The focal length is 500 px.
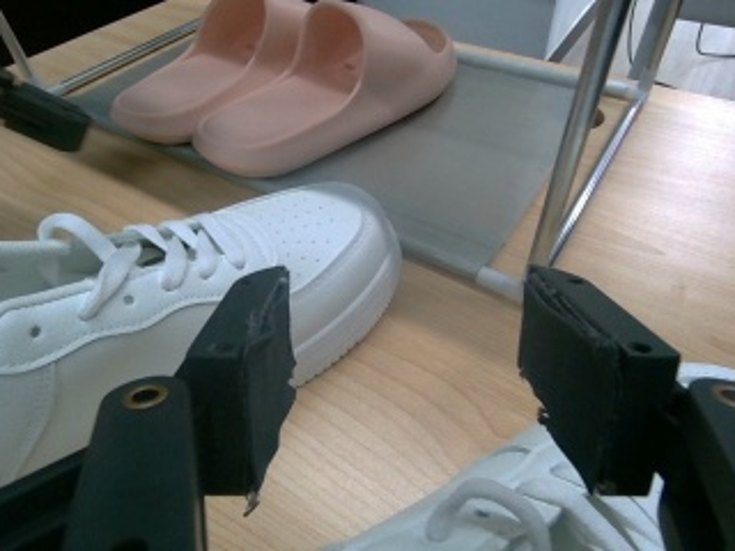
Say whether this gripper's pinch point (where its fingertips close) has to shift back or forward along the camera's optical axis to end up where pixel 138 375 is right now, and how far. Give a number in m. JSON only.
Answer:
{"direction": "forward", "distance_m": 0.072}

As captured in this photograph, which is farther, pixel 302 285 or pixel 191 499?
pixel 302 285

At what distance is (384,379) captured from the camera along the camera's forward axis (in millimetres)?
251

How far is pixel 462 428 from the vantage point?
0.232m

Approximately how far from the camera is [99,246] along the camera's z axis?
0.192 m

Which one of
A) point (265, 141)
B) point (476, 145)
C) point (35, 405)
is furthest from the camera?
point (476, 145)

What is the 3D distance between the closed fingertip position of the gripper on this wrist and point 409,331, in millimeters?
160

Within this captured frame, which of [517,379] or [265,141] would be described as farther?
[265,141]

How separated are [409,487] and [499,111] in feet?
1.033

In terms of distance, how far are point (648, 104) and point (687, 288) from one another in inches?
8.03

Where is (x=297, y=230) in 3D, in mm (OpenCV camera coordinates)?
(-34, -22, 239)

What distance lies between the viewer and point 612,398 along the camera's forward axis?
2.86 inches

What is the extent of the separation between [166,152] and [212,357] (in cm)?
37.5

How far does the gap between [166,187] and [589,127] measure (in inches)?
11.65

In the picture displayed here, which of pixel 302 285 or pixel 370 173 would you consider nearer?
pixel 302 285

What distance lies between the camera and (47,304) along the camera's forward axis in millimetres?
162

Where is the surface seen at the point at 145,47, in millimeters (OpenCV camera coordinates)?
(-240, -248, 535)

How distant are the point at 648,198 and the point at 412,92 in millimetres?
191

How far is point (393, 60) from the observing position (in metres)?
0.379

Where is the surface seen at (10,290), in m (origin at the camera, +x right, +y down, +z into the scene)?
(-0.141, 0.006, 0.195)

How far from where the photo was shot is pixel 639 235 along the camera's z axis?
313mm

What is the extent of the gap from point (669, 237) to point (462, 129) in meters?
0.169

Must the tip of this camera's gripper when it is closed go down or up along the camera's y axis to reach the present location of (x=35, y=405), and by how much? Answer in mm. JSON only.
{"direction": "down", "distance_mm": 34}

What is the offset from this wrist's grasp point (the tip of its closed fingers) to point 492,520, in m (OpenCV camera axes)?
(0.022, 0.050, 0.007)

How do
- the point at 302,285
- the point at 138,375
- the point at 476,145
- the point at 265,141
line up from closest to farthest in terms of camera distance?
the point at 138,375 → the point at 302,285 → the point at 265,141 → the point at 476,145

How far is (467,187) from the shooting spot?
347 mm

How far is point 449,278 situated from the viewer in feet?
0.968
